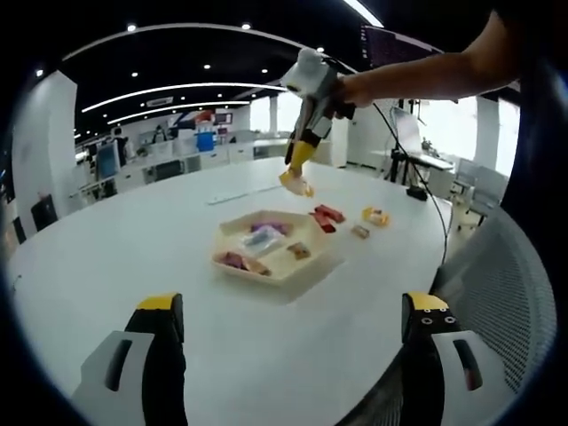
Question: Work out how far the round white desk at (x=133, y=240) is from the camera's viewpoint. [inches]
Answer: ~13.8 in

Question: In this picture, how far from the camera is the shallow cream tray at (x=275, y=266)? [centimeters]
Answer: ~29.6 cm

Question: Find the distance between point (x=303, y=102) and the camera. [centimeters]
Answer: ~28.2 cm

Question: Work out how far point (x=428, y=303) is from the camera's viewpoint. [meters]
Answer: ~0.079 m

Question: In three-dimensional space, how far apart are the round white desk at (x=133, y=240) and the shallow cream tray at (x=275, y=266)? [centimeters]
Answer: ~38.1 cm

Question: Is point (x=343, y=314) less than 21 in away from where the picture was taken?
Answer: Yes

